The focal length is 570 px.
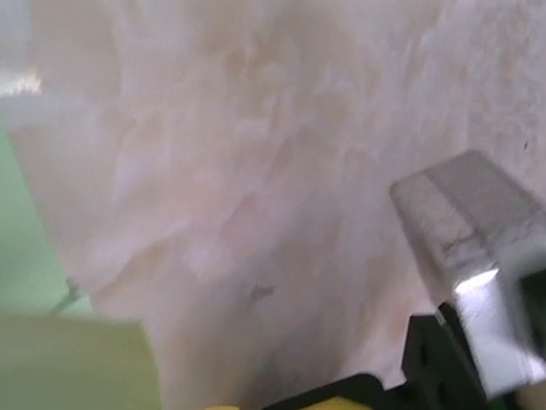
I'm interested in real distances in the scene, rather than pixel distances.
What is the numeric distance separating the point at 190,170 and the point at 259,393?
0.079 metres

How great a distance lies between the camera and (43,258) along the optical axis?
0.371ft

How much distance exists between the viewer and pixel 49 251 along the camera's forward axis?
0.114 meters

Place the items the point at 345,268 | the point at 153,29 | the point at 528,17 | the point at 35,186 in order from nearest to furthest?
the point at 35,186 < the point at 153,29 < the point at 345,268 < the point at 528,17

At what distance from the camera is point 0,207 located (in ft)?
0.344

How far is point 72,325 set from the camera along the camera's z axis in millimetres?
119

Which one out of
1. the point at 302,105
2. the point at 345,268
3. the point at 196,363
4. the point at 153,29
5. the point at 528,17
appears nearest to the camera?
the point at 153,29

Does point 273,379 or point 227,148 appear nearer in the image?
point 227,148

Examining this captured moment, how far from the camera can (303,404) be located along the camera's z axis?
14.8cm

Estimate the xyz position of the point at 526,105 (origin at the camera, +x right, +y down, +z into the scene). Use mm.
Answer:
(189, -74, 423)

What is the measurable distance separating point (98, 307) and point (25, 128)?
1.65 inches

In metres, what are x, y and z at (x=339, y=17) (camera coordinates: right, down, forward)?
(0.023, -0.064, 0.196)

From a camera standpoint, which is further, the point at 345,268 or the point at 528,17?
the point at 528,17

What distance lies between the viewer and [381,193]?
0.774 feet

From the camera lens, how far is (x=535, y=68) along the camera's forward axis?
1.416 ft

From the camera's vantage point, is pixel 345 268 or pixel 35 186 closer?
pixel 35 186

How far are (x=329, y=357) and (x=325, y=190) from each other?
65 millimetres

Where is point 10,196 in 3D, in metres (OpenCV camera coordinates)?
(-0.049, -0.002, 0.106)

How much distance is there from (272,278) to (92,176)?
0.075 metres

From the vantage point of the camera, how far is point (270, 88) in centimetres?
16.8

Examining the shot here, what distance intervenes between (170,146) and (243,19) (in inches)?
1.71

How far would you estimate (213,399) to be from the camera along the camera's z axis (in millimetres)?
161

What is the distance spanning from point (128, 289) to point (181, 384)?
0.035 metres
